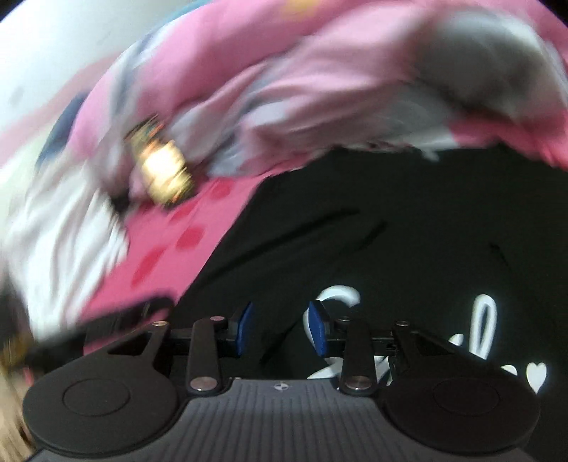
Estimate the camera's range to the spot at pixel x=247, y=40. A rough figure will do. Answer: 25 cm
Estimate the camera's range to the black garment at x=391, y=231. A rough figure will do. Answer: 19 cm
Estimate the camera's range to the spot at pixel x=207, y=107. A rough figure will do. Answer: 32 cm
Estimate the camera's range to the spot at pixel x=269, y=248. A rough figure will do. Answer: 23 cm
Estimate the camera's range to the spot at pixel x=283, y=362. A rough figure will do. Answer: 16 cm
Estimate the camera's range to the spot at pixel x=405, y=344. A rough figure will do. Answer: 7 cm
